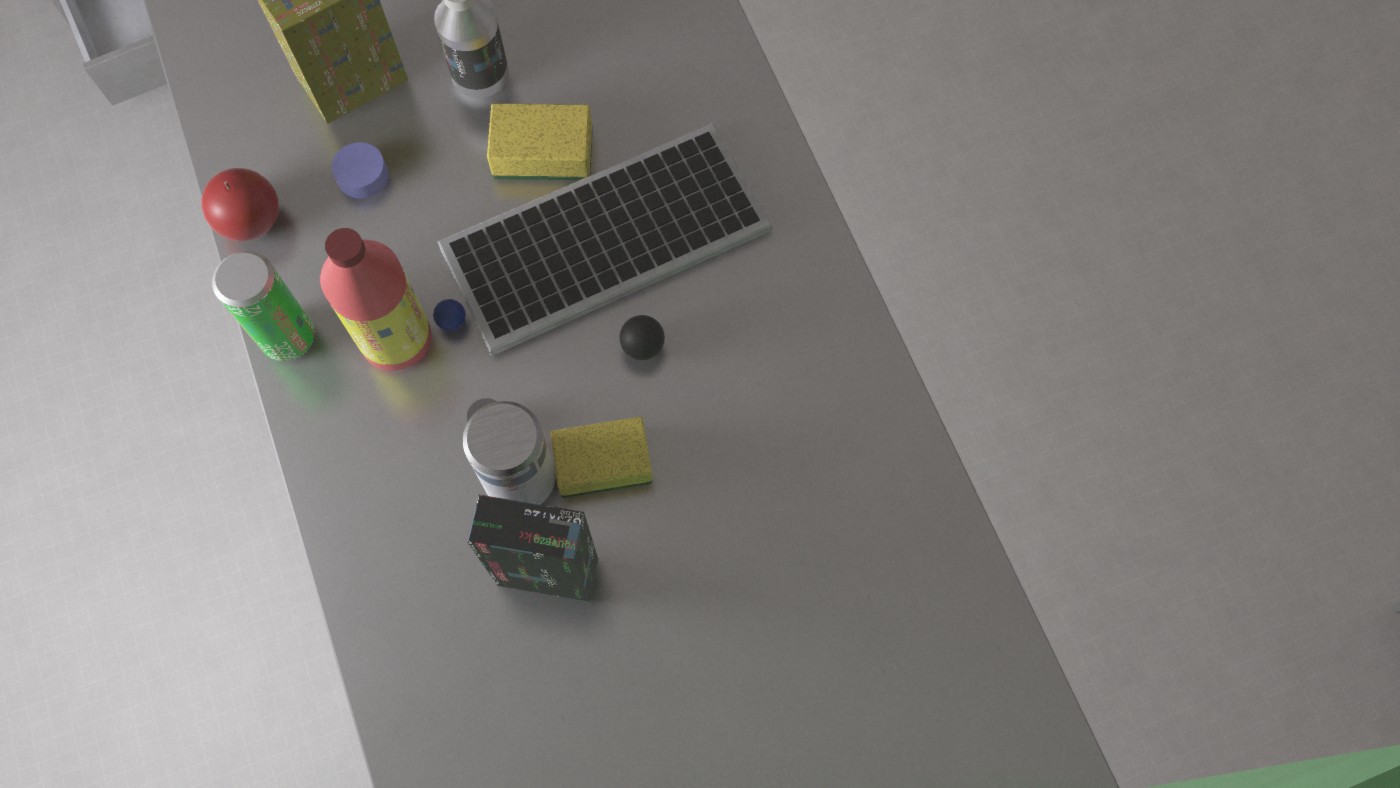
Of the two, the can at (263,305) and the spot at pixel (725,113), which one is farther back?
The spot at pixel (725,113)
The spot at pixel (80,69) farther than the sponge at (601,457) by in meters?
1.132 metres
Which is the far one, the spot at pixel (1052,661) or the spot at pixel (932,142)?
The spot at pixel (932,142)
Taking depth into account, what's the distance between the ball at (449,314) and the sponge at (601,457) in meters?
0.204 metres
What's the depth of the ball at (449,314) in this frame in meters?
1.199 metres
What's the depth of the bottle at (374,300) in this frame in meters?
1.080 metres
